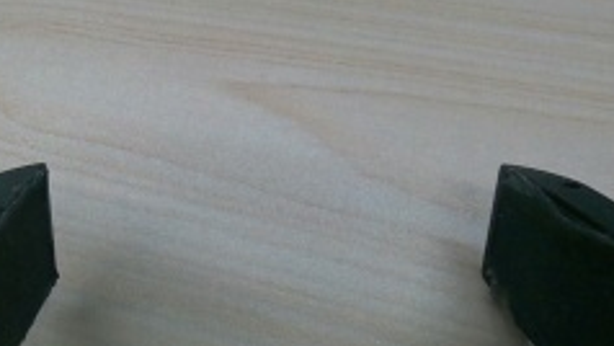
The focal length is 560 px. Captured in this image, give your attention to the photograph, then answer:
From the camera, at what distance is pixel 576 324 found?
0.08m

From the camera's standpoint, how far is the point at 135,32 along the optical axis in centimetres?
13.5

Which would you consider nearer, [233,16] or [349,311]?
[349,311]

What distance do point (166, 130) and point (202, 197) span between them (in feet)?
0.06

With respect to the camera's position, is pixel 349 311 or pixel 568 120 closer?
pixel 349 311

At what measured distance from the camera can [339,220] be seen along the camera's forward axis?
4.43 inches

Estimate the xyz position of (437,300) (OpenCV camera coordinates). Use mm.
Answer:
(23, 23, 106)

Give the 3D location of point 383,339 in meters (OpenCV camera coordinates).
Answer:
(0.013, 0.029, 0.102)

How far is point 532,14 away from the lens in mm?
141

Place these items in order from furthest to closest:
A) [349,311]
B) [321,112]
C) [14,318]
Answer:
[321,112] → [349,311] → [14,318]

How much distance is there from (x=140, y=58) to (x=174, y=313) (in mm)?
63

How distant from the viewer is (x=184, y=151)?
119 mm

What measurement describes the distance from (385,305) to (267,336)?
0.87 inches

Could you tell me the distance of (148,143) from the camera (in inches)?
4.69

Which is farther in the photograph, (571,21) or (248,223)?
(571,21)

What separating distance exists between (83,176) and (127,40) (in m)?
0.04

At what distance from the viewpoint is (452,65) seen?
0.13 metres

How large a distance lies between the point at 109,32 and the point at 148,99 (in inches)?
0.96

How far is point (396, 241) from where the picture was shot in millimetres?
111

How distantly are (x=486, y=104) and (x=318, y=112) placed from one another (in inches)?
1.41

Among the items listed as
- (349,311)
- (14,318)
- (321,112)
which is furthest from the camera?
(321,112)

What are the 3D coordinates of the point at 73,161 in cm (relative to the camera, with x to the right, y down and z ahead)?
(-5.1, -0.2, 11.6)

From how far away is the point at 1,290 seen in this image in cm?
6.6
